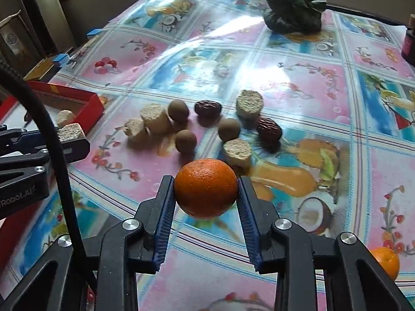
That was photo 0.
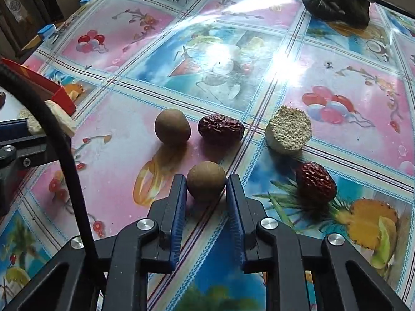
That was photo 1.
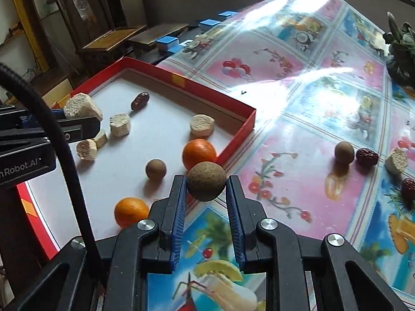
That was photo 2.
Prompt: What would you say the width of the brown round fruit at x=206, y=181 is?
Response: 2.3 cm

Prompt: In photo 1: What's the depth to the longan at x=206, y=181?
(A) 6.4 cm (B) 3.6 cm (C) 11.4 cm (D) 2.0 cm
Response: (C) 11.4 cm

